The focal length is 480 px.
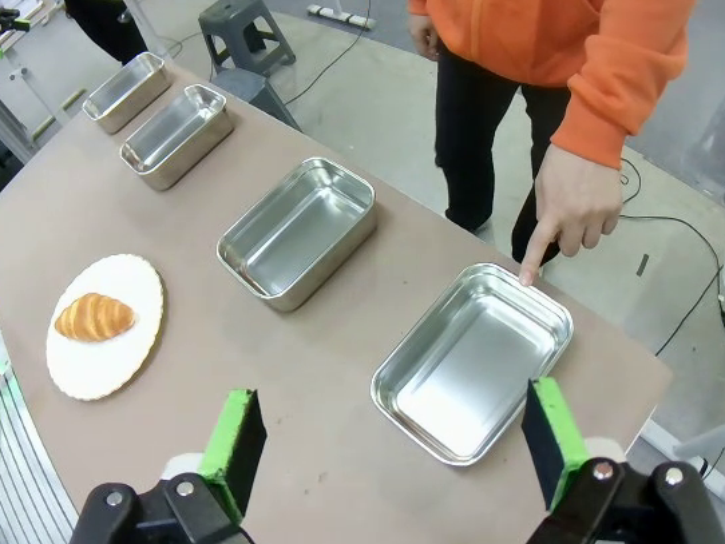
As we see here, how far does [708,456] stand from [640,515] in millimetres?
1357

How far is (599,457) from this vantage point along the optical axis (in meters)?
0.093

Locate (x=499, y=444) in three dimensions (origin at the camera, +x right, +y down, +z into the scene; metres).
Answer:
(0.133, 0.169, 0.438)

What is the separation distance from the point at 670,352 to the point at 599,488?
144.7 cm

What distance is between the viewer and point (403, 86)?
2069 mm

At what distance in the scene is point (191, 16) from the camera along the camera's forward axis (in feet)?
9.889

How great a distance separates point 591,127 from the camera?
414 millimetres

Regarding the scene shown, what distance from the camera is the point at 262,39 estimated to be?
2327mm

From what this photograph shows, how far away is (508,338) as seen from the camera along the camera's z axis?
0.488 metres

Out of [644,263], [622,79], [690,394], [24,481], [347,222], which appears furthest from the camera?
[644,263]

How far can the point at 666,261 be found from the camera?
4.462 ft

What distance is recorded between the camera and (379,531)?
42.2cm

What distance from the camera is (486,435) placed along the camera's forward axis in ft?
1.459

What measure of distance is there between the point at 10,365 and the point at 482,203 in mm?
1287

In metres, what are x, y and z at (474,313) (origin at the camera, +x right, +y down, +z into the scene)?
(0.120, 0.045, 0.508)

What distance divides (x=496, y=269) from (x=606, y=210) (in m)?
0.127

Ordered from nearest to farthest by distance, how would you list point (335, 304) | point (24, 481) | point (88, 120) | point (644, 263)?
point (335, 304)
point (24, 481)
point (88, 120)
point (644, 263)

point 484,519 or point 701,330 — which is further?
point 701,330

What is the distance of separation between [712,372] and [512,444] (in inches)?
45.71

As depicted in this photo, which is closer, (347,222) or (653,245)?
(347,222)

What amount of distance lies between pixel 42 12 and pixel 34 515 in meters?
2.127

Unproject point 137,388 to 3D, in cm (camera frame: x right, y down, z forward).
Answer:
(-28.7, 14.9, 55.8)

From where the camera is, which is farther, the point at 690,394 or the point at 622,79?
the point at 690,394
